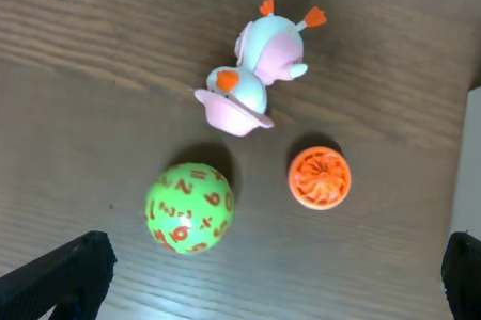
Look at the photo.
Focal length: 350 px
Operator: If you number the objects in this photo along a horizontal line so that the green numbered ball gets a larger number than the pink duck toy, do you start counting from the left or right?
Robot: right
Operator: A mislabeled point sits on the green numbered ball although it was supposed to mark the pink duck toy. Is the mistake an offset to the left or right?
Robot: left
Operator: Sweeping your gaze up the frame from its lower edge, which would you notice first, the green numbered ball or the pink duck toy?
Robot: the green numbered ball
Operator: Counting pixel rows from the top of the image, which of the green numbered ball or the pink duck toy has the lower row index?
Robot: the pink duck toy
